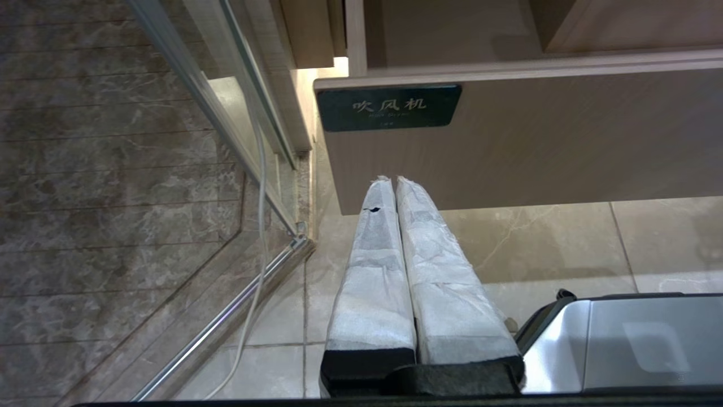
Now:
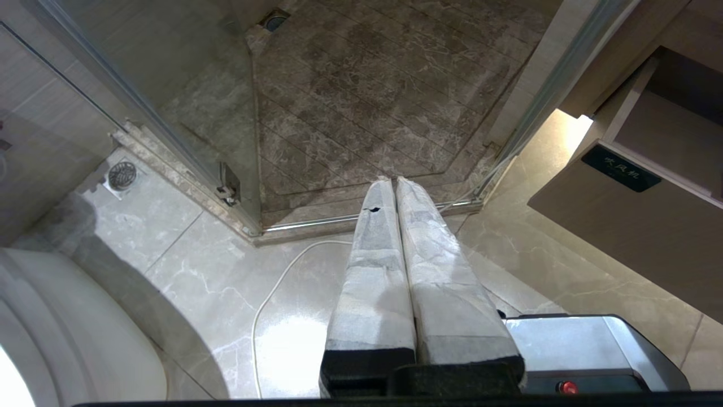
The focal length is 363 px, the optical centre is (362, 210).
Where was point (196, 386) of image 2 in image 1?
out of view
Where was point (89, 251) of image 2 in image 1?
out of view
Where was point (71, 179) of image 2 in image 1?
out of view
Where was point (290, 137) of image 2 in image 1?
hidden
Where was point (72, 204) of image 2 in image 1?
out of view
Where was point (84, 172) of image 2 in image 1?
out of view
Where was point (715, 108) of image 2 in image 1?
out of view
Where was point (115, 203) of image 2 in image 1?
out of view
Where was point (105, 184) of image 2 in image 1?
out of view
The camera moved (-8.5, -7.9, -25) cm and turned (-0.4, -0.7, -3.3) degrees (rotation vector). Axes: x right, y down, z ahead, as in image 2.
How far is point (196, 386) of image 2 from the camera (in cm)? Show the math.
Same point in image 1: out of view, so can't triangulate
Estimated depth: about 81.2 cm
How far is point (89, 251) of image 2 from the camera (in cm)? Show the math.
Same point in image 1: out of view, so can't triangulate
Estimated depth: about 93.1 cm
